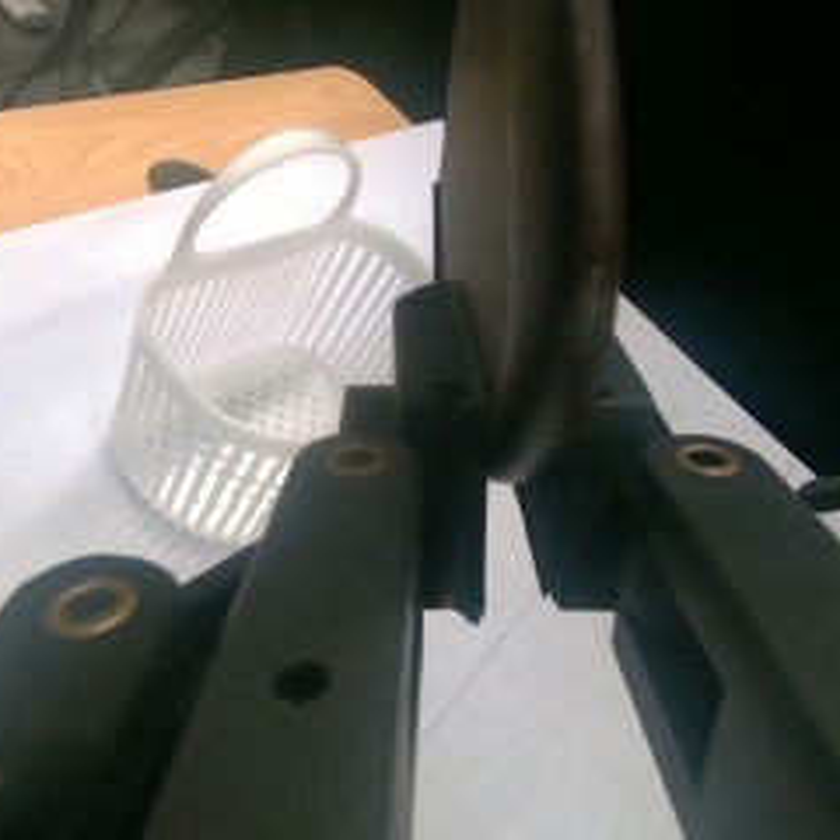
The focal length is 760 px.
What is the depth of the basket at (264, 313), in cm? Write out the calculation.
Actual size ≈ 14.3 cm
Edges: (130, 484), (351, 221)
Size in pixels = √((351 − 130)² + (484 − 221)²) = 344 px
Depth = focal length × actual size ÷ size in pixels = 760 × 14.3 ÷ 344 = 31.6 cm
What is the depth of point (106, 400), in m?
0.331
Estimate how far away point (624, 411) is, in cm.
8.9
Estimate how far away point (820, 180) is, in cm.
78.0
